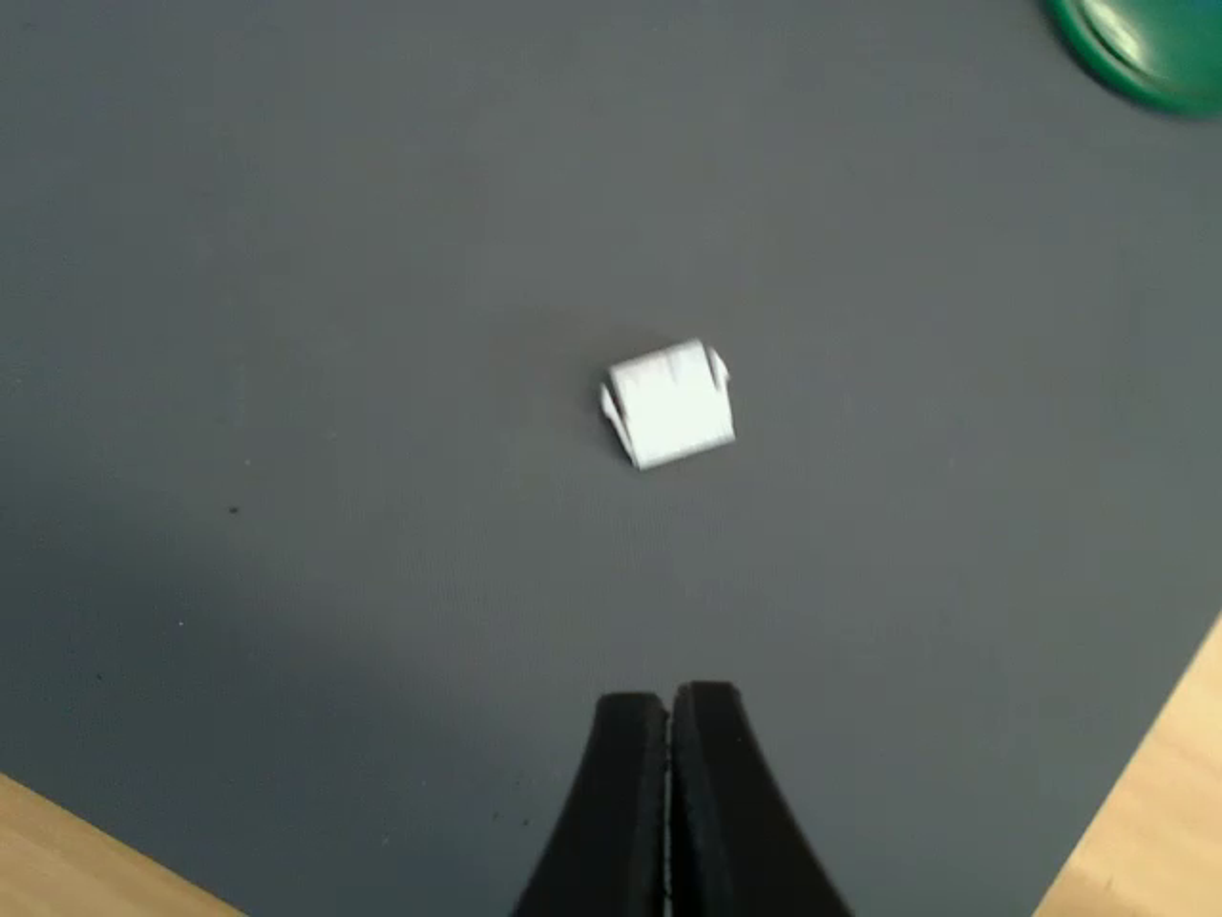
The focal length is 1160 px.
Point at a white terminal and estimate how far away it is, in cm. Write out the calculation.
Location: (671, 405)
Edges: (611, 423), (726, 386)
Apparent span = √((726 - 611)² + (423 - 386)²) = 121 px
Physical span ≈ 2.9 cm
Depth = focal length · physical span / apparent span = 1160 · 2.9 / 121 = 27.8 cm
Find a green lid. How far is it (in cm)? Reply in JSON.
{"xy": [1140, 48], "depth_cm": 29.9}
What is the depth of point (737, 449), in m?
0.292
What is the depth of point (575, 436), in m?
0.287
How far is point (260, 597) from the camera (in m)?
0.279
